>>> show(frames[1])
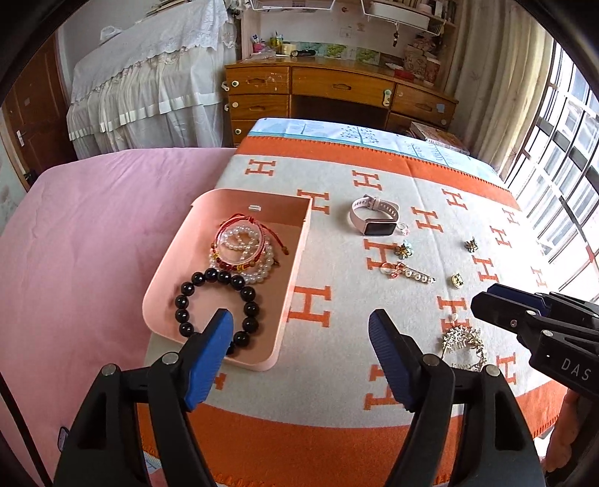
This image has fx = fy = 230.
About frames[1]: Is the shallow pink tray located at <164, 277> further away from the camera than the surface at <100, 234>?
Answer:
no
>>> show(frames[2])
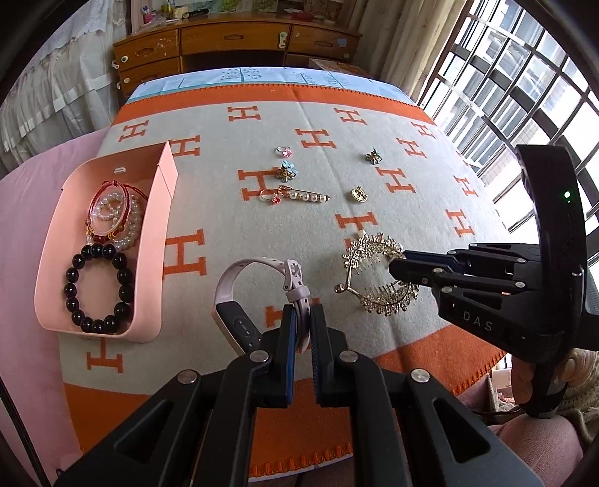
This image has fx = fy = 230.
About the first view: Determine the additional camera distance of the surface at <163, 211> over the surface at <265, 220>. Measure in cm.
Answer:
19.5 centimeters
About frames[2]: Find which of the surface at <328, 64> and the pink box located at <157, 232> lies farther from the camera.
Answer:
the surface at <328, 64>
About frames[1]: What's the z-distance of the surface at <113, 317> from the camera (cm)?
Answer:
31.3 centimeters
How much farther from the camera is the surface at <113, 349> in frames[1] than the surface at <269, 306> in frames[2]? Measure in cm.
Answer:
9.8 centimeters
